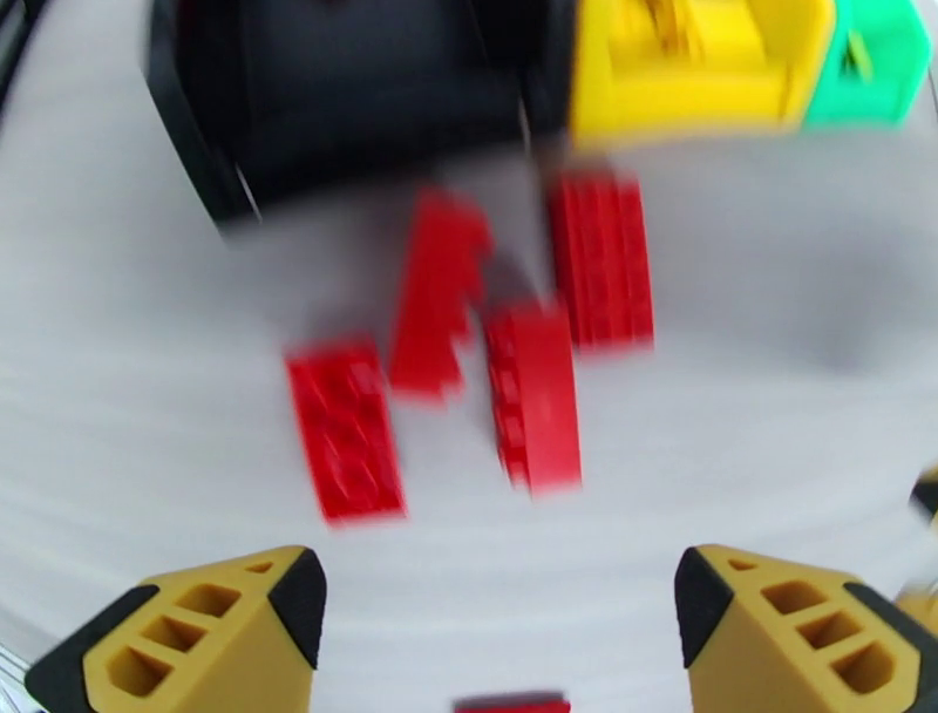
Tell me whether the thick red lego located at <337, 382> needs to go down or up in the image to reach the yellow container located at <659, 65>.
up

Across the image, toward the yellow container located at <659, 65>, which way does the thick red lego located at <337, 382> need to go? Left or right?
right

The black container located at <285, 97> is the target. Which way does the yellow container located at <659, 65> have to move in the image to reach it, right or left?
left

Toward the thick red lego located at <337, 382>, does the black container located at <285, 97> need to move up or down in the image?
down

